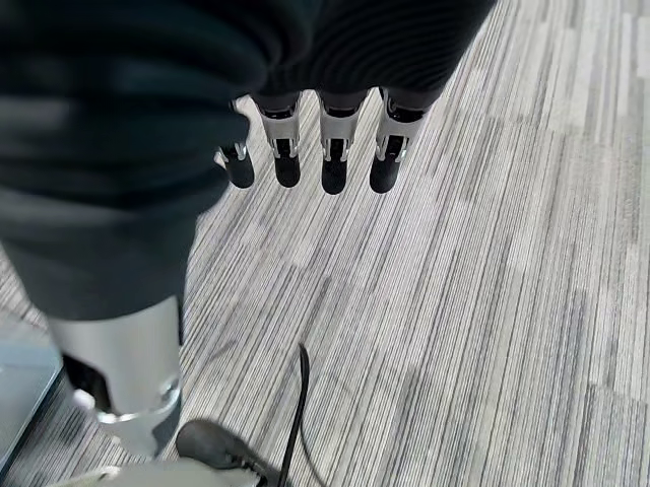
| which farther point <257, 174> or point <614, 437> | point <257, 174> |
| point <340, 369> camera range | 19.7 inches |
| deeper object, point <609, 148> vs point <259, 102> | point <609, 148> |
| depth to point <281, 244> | 23.0 inches |
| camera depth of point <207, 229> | 23.8 inches |
